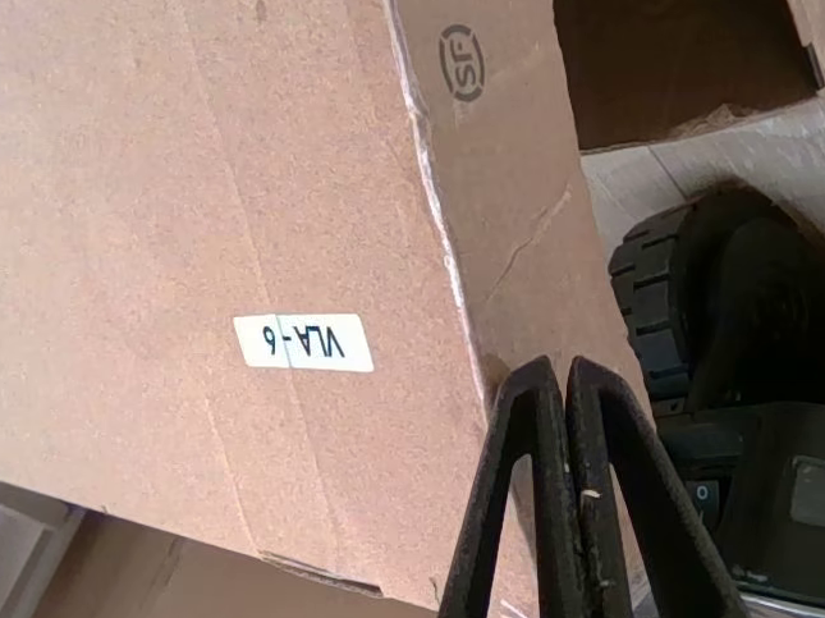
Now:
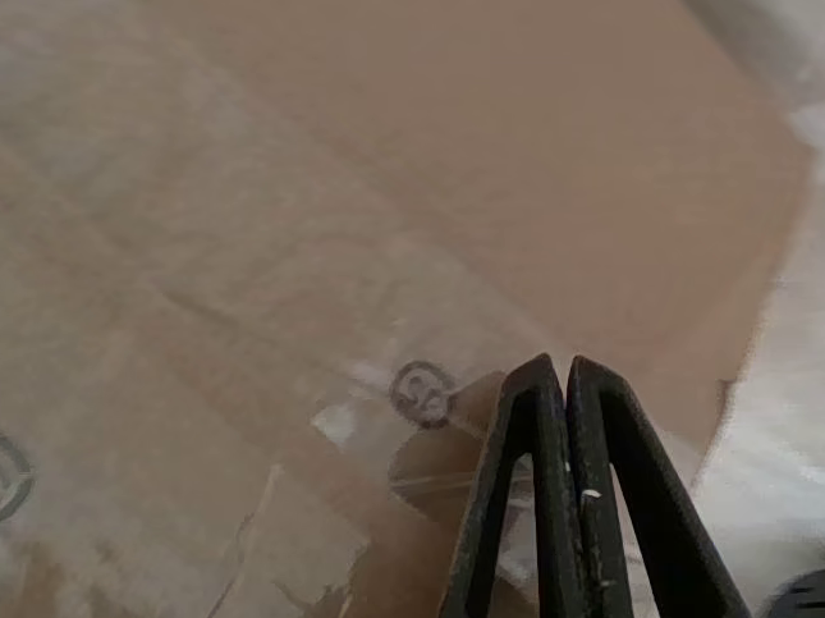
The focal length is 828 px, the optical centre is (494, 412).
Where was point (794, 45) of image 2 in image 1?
out of view
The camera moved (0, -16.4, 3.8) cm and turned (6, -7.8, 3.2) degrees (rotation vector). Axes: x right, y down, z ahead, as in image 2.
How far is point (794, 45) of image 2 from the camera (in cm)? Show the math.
Match in image 1: out of view, so can't triangulate
Estimated depth ≈ 22.1 cm
